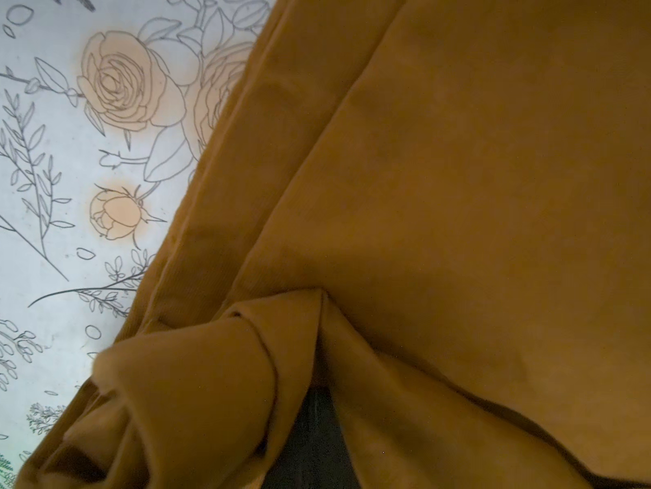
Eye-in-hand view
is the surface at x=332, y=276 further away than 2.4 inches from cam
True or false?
true
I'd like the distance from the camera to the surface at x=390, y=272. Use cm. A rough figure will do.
8 centimetres
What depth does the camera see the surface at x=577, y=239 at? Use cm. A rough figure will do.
8 centimetres
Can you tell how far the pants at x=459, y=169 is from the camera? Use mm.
76 millimetres
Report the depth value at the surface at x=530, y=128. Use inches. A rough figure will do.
3 inches
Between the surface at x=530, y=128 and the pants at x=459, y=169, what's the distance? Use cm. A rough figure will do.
2 centimetres
